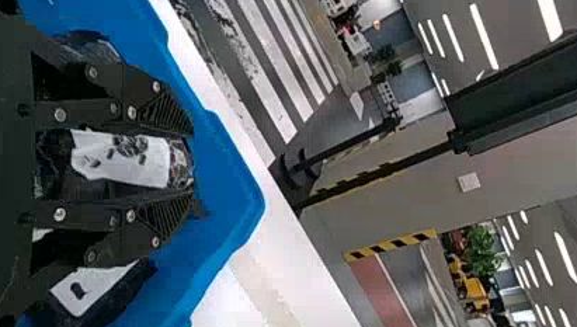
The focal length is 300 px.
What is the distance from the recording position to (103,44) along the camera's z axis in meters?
0.268

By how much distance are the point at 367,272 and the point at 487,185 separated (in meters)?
1.437

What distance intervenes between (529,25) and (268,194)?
482.0cm

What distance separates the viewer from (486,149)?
1489 millimetres

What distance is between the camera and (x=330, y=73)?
229.08 inches

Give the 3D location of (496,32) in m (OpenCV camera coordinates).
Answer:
(3.291, -2.073, 4.761)

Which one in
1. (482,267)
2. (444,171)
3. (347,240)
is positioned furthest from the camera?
(482,267)

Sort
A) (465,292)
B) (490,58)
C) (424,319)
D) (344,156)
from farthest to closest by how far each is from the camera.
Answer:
(465,292)
(490,58)
(424,319)
(344,156)

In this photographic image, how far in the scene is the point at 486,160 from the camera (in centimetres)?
210.5

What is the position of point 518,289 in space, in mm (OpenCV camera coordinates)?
(6767, 3722, 8808)

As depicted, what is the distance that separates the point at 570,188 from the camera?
199.6cm

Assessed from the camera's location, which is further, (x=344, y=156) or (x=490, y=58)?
(x=490, y=58)

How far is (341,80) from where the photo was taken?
6.483 metres

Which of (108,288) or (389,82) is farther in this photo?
(389,82)

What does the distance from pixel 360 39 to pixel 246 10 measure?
20.797 ft

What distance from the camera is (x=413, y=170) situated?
2.264 meters

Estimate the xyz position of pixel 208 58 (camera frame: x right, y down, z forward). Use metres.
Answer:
(-0.538, -0.709, 2.040)

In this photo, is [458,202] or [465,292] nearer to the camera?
[458,202]

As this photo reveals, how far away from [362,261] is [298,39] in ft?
10.773

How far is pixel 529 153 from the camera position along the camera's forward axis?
2.016 meters

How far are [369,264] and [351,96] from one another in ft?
15.103

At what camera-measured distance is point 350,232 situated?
2550 millimetres

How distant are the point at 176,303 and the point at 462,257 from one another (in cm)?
990.1
